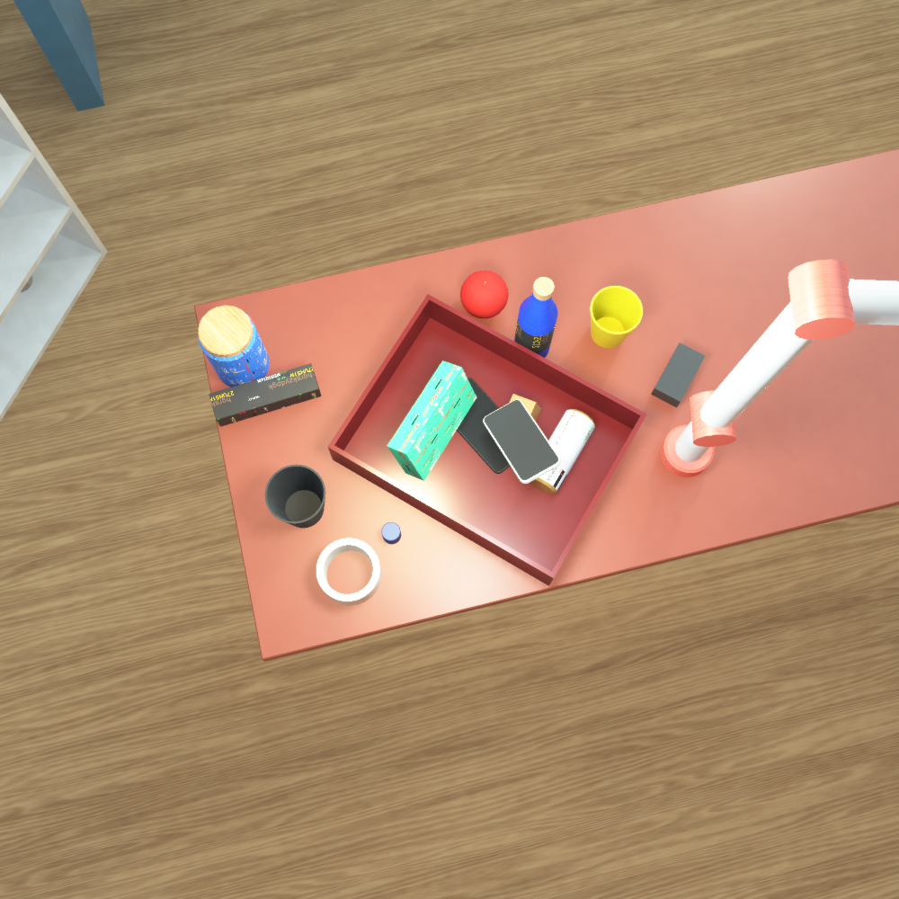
camera range to the point at (235, 356)	1.6 m
the phone at (521, 441) camera distance	1.6 m
the point at (528, 282) distance from lens	1.8 m
depth reading for the cup at (296, 495)	1.7 m
distance from camera to the can at (565, 448)	1.6 m
depth to the point at (437, 473)	1.7 m
camera-to-block at (678, 375) distance	1.7 m
lens-to-point at (843, 131) distance	2.9 m
